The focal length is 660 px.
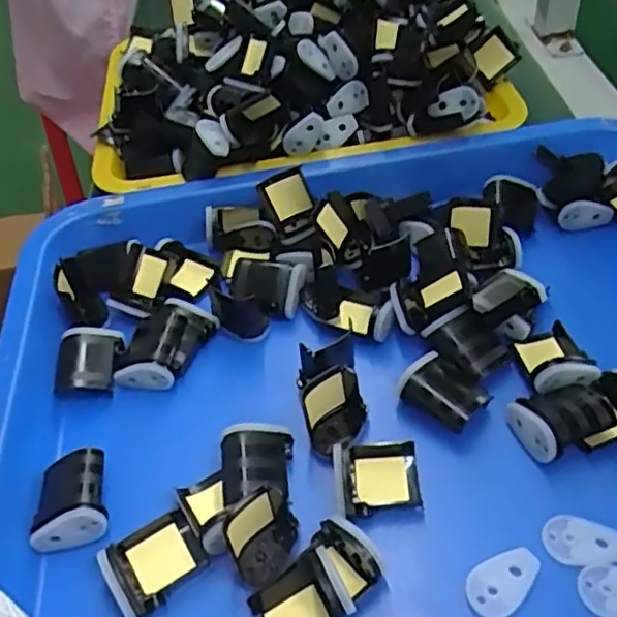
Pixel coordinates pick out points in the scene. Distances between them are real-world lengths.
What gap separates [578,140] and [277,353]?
0.825ft

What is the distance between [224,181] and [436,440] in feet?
0.733

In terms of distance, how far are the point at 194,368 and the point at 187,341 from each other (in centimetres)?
1.6

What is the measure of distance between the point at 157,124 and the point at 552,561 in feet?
1.260

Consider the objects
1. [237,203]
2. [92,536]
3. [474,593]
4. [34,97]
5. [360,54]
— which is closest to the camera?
[474,593]

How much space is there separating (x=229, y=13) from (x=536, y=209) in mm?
274

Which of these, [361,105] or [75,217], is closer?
[75,217]

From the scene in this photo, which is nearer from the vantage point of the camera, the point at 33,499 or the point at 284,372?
the point at 33,499

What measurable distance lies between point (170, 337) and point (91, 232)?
0.361 feet

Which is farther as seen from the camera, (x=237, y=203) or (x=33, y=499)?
(x=237, y=203)

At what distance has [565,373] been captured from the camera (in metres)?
0.339

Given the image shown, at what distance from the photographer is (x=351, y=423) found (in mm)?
347

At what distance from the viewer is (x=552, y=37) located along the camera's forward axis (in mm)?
615

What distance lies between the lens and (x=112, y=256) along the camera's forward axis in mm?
434

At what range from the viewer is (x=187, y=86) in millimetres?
516

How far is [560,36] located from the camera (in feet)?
2.017

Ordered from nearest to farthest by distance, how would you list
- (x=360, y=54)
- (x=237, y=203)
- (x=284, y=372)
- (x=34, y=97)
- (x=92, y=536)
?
(x=92, y=536)
(x=284, y=372)
(x=237, y=203)
(x=360, y=54)
(x=34, y=97)

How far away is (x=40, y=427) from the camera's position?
357mm

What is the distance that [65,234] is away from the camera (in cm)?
43.8

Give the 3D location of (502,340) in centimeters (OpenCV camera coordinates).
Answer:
(10.9, 1.8, 36.8)

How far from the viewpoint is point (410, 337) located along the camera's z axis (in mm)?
381

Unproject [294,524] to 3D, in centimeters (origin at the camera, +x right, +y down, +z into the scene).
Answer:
(-0.7, 10.1, 31.2)

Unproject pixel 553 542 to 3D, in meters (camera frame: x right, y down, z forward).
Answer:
(0.110, 0.105, 0.299)
